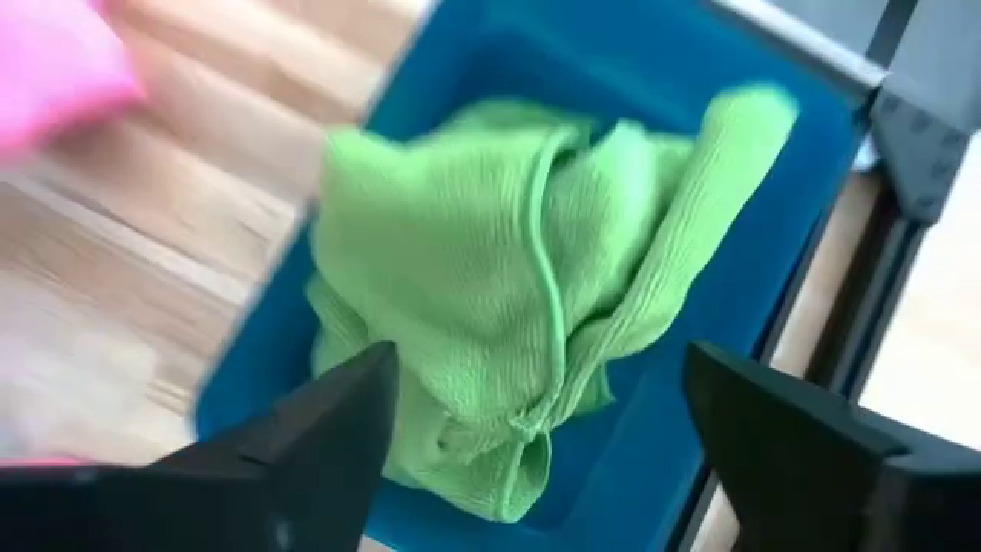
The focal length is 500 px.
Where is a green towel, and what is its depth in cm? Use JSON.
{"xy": [506, 292], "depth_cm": 15.8}
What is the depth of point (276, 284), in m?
0.193
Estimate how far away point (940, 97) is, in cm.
29.2
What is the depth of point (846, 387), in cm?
26.6
